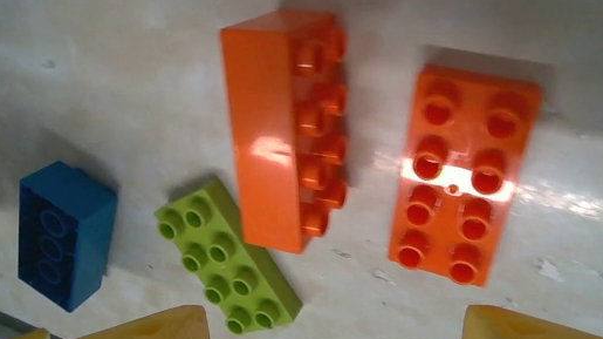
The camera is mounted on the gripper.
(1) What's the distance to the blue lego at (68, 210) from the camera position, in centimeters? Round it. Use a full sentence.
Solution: The z-distance from the camera to the blue lego at (68, 210) is 18 cm.
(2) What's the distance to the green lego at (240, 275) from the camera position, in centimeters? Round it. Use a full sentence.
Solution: The z-distance from the camera to the green lego at (240, 275) is 17 cm.
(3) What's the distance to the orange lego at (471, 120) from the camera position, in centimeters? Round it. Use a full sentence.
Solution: The z-distance from the camera to the orange lego at (471, 120) is 12 cm.
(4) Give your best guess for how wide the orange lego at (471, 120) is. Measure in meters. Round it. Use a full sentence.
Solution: To grasp the orange lego at (471, 120), the gripper must open about 0.03 m.
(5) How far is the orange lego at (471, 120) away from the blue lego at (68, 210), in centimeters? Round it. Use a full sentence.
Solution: The 3D distance between the orange lego at (471, 120) and the blue lego at (68, 210) comes to 16 cm.
